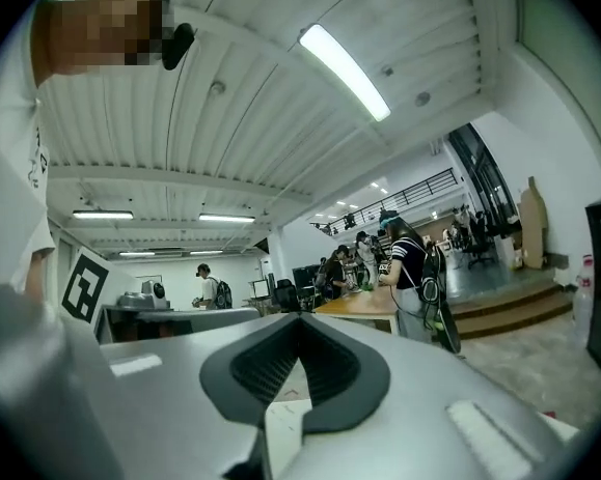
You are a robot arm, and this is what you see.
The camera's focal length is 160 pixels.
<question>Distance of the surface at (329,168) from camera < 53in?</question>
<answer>nope</answer>
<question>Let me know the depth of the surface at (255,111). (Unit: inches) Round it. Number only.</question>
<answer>57</answer>
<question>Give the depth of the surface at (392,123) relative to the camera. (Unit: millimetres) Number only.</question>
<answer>1838</answer>
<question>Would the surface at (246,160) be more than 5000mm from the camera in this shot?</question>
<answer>nope</answer>
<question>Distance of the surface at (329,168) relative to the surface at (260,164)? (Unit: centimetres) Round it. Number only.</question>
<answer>132</answer>
